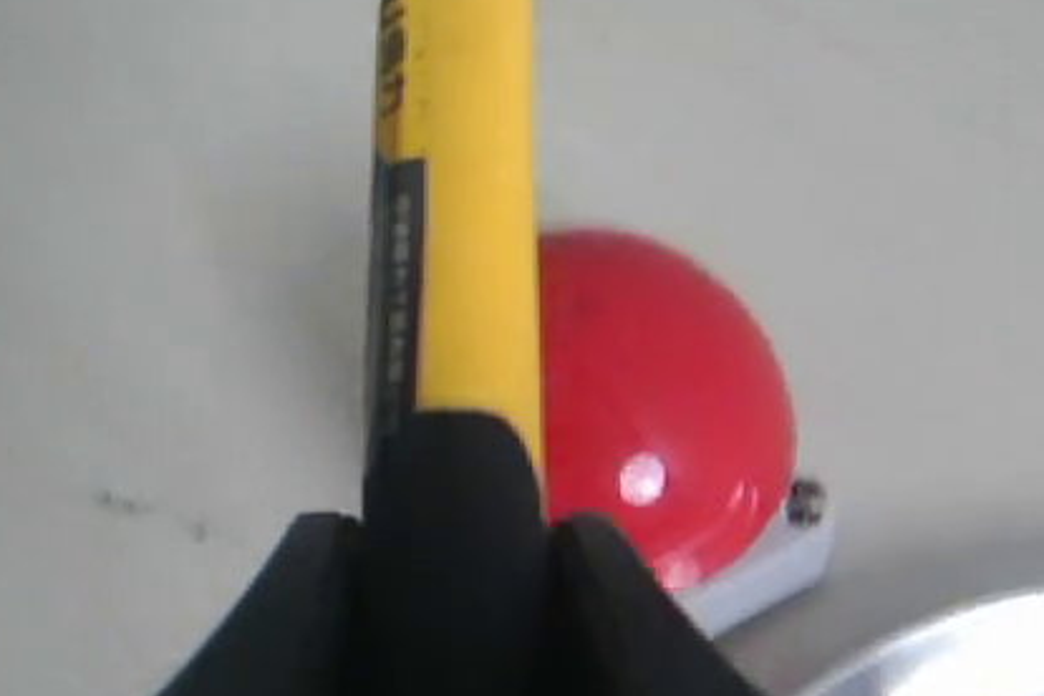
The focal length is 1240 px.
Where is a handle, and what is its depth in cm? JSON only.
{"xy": [457, 81], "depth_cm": 11.3}
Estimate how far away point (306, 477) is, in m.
0.331
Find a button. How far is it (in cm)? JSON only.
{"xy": [672, 399], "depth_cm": 25.2}
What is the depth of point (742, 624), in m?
0.289
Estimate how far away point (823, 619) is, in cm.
28.5
